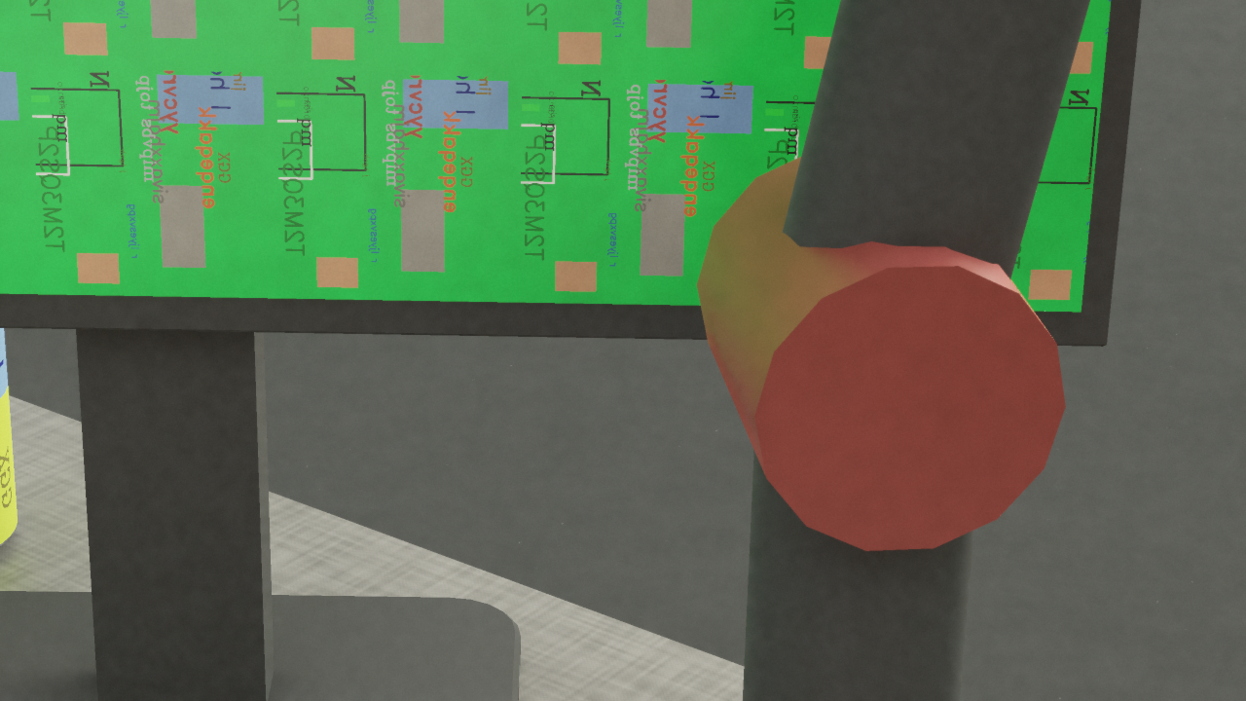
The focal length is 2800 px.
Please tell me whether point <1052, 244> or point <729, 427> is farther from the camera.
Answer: point <729, 427>
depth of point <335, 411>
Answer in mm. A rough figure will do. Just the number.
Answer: 2637
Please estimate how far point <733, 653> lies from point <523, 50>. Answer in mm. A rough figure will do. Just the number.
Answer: 1457
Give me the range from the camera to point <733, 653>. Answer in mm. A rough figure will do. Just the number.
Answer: 2234
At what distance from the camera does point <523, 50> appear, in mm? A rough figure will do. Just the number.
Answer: 820
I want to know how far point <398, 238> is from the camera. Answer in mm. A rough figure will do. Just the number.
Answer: 843
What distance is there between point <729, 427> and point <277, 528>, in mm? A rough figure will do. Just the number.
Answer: 1581
